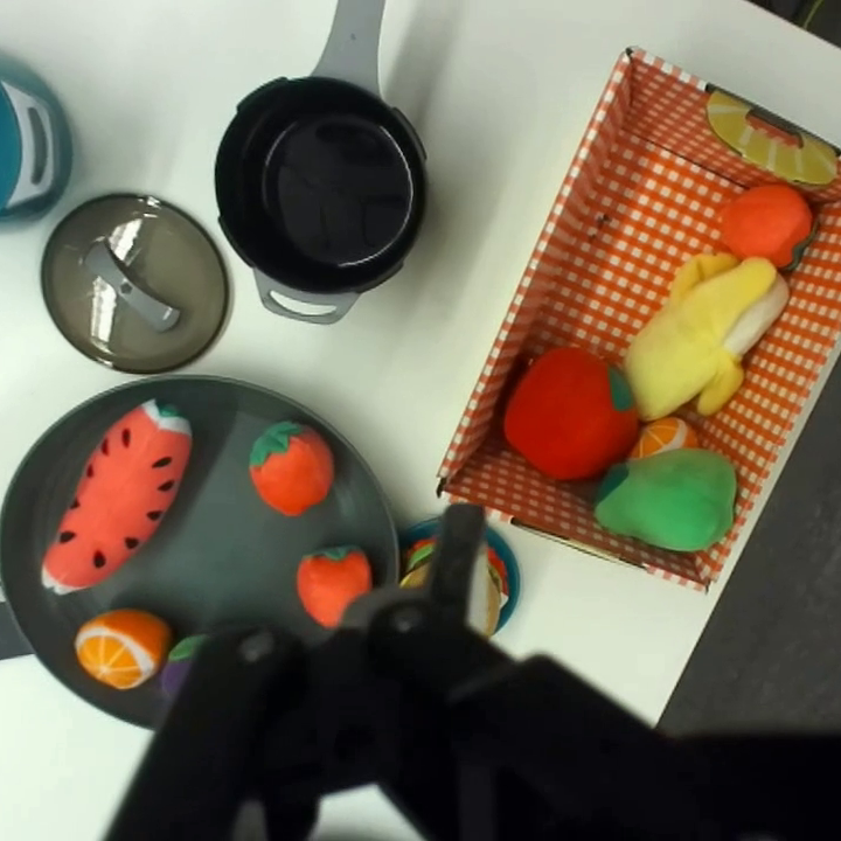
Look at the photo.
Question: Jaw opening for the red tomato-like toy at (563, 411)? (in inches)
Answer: Around 3 inches, I'd say.

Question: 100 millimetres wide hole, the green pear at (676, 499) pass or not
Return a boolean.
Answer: true

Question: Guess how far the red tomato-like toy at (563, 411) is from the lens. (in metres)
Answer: 0.50 metres.

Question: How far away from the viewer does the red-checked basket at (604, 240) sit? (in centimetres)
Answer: The red-checked basket at (604, 240) sits about 56 centimetres away.

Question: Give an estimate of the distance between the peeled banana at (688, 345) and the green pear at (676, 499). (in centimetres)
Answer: Roughly 10 centimetres in a straight line.

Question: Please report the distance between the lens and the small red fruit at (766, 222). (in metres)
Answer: Roughly 0.52 metres from the viewpoint.

